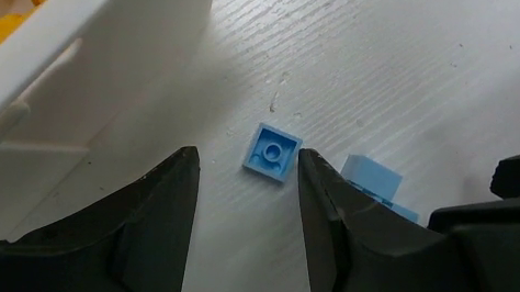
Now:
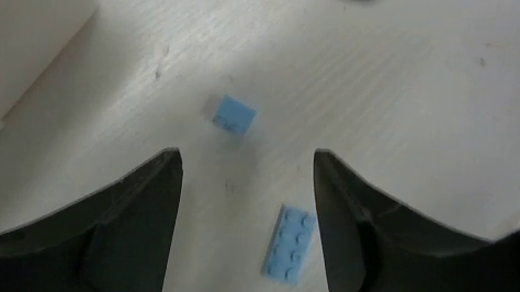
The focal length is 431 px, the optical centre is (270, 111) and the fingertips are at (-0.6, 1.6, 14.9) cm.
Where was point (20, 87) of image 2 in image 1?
[111, 110]
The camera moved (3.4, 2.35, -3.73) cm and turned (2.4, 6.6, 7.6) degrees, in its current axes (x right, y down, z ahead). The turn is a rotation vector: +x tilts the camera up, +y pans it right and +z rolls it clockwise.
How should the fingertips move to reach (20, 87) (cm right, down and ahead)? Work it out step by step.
Match in image 1: (111, 110)
Lens distortion: small
Corrected for the turn = (111, 110) rotated by (-2.4, -6.6, -7.6) degrees = (54, 154)
Shift in y = 154 - 87 = 67 px
Pixels from centre = 154 - 111 = 43 px
Depth = (focal length × move down - pixels from centre × move ahead) / shift = (431 × 2.35 - 43 × (-3.73)) / 67 = (1012.85 - (-160.39)) / 67 = 1173.24 / 67 = 17.5 cm
Right of the camera ≈ -10.3 cm
Down from the camera ≈ -1.0 cm
Offset = (right, down, depth) - fingertips = (-10.3, -1.0, 17.5) - (-0.6, 1.6, 14.9) = (-9.7, -2.6, 2.6) cm
Would the fingertips close on that exact spot? no
